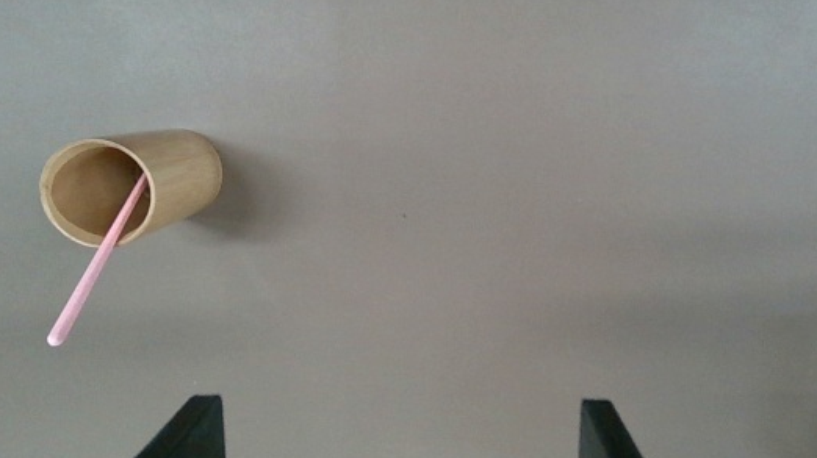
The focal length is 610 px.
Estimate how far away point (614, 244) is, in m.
0.552
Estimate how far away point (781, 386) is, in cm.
57.3
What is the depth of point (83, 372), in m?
0.587
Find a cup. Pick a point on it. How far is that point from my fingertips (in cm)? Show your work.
Where the fingertips would meet: pixel (408, 413), depth: about 16.4 cm
Cup: pixel (88, 178), depth: about 46.9 cm
Forward = object depth - fingertip depth = 46.9 - 16.4 = 30.5 cm
Right of the fingertips: about -27.0 cm
Down from the fingertips: about -7.1 cm
Total distance = sqrt(forward^2 + right^2 + down^2) = sqrt(30.5^2 + (-27.0)^2 + (-7.1)^2) = 41.3 cm
